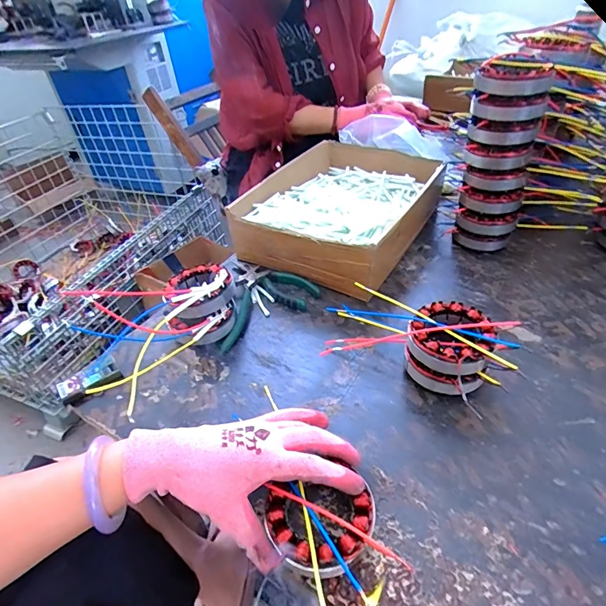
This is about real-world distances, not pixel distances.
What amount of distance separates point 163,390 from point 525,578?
0.38m

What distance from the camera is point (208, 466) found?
295 mm

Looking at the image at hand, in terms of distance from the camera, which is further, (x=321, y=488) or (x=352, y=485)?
(x=321, y=488)

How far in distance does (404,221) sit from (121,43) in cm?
148.6

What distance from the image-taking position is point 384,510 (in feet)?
1.12

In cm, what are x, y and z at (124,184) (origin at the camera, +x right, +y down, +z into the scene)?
(-67.5, -45.1, 151.4)

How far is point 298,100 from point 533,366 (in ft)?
2.47

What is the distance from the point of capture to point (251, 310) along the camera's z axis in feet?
1.78

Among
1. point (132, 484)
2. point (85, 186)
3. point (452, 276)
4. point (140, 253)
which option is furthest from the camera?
point (85, 186)

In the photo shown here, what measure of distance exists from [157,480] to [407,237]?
0.47 m

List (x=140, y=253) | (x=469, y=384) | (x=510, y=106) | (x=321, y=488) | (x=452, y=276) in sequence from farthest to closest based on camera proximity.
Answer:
(x=140, y=253)
(x=452, y=276)
(x=510, y=106)
(x=469, y=384)
(x=321, y=488)

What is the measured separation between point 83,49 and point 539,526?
5.970ft

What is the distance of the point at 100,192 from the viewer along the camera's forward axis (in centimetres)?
175.2

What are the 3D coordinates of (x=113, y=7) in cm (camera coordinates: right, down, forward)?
(-70.6, -110.3, 149.0)

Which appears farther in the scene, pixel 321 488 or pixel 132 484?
pixel 321 488

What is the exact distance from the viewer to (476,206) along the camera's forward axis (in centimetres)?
57.9

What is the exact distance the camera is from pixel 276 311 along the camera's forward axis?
0.54 m

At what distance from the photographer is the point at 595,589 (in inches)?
11.40

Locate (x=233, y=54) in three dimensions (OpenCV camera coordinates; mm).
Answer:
(-158, -561, 899)

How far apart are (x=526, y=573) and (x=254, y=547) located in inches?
8.09

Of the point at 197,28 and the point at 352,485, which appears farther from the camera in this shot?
the point at 197,28

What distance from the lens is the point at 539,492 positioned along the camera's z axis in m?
0.34

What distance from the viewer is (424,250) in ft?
2.08
